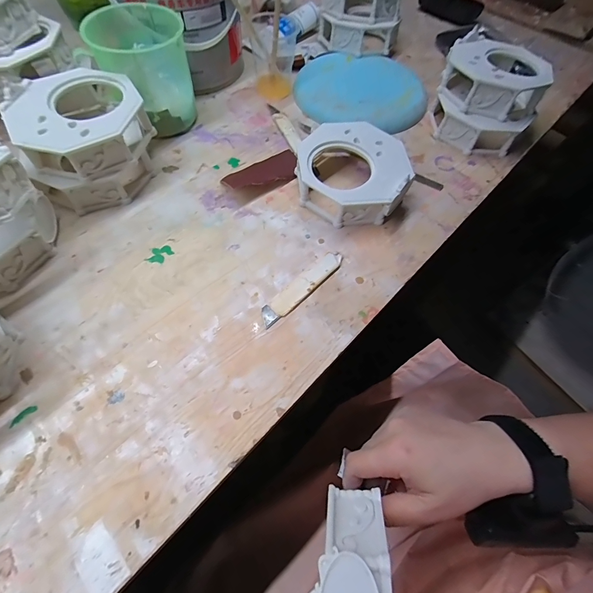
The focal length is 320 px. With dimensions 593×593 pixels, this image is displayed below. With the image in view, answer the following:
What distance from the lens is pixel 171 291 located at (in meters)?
0.296

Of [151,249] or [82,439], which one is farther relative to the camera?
[151,249]

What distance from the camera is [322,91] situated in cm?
44.0

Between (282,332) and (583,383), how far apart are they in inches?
54.02

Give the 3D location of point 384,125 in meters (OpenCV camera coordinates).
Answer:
(0.110, -0.214, 0.404)

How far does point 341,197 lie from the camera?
31.5cm

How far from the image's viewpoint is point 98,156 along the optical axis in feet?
0.969

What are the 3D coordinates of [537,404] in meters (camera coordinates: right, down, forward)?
(0.822, 0.368, 1.105)

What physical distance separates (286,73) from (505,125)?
290mm

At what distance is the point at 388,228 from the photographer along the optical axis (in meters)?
0.346

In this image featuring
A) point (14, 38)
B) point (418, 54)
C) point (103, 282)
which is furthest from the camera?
point (418, 54)

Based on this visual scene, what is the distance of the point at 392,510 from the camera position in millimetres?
233

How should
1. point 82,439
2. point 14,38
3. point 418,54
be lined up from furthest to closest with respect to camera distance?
point 418,54 > point 14,38 > point 82,439

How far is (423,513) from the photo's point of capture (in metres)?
0.227

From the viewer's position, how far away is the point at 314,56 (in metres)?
0.515

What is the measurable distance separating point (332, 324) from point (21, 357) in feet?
0.839

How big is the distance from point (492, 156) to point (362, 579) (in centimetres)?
45.8

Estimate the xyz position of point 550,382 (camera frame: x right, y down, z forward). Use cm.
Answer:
(84.9, 28.8, 108.2)

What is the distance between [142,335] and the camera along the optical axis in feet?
0.898

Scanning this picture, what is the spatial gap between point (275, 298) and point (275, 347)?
46mm

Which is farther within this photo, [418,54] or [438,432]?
[418,54]

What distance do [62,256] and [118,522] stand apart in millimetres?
235

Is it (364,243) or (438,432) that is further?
(364,243)
